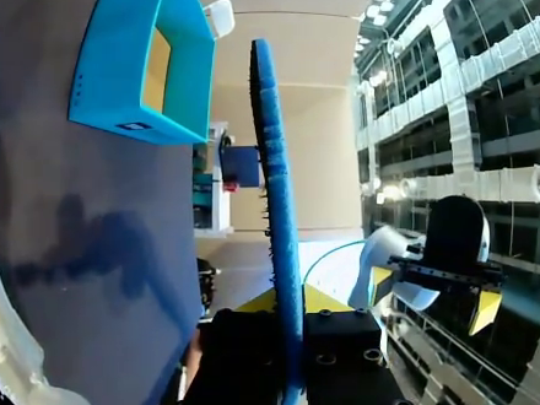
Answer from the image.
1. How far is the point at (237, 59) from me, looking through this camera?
about 231.6 cm
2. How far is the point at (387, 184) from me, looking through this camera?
about 647.3 cm
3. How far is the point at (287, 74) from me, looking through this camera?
about 244.8 cm
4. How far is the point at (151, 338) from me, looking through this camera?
about 53.5 cm
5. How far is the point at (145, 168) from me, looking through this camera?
about 57.5 cm
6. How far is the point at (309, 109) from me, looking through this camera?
about 252.7 cm
